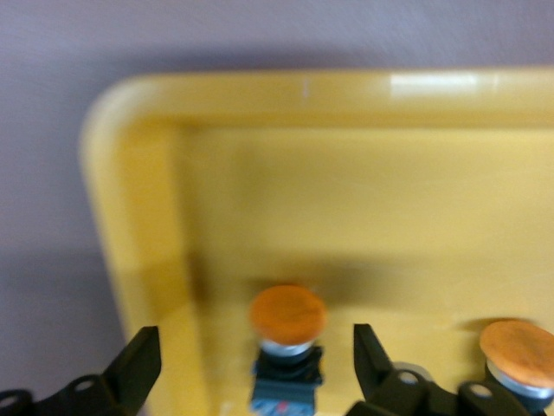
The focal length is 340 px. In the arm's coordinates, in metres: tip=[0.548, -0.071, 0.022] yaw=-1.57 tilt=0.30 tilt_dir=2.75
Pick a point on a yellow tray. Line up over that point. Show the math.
Yellow tray: at (393, 192)
Going straight down, the gripper lands at: (256, 331)
Gap right in the picture ≈ 0.062 m
Gap up in the picture ≈ 0.065 m
Picture right, in the arm's axes = (cos(yaw), sin(yaw)) = (cos(-1.57), sin(-1.57)) = (0.001, -1.000)
Picture up, in the arm's axes = (-sin(yaw), cos(yaw)) = (1.000, 0.001)
Move = gap right * picture right + gap up * picture up = 0.062 * (0.001, -1.000) + 0.065 * (1.000, 0.001) = (0.065, -0.062) m
New position = tip + move = (0.548, -0.071) + (0.065, -0.062) = (0.613, -0.133) m
Distance to move = sqrt(0.065^2 + (-0.062)^2) = 0.090 m
Lined up before moving (within 0.02 m)? 0.090 >= 0.02, so no
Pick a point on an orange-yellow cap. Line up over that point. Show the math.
Orange-yellow cap: at (287, 314)
Going straight down, the gripper lands at: (256, 331)
Gap right in the picture ≈ 0.014 m
Gap up in the picture ≈ 0.006 m
Picture right, in the arm's axes = (cos(yaw), sin(yaw)) = (cos(-1.57), sin(-1.57)) = (0.001, -1.000)
Picture up, in the arm's axes = (-sin(yaw), cos(yaw)) = (1.000, 0.001)
Move = gap right * picture right + gap up * picture up = 0.014 * (0.001, -1.000) + 0.006 * (1.000, 0.001) = (0.006, -0.014) m
New position = tip + move = (0.548, -0.071) + (0.006, -0.014) = (0.554, -0.085) m
Distance to move = sqrt(0.006^2 + (-0.014)^2) = 0.015 m
Lined up before moving (within 0.02 m)? 0.015 < 0.02, so yes
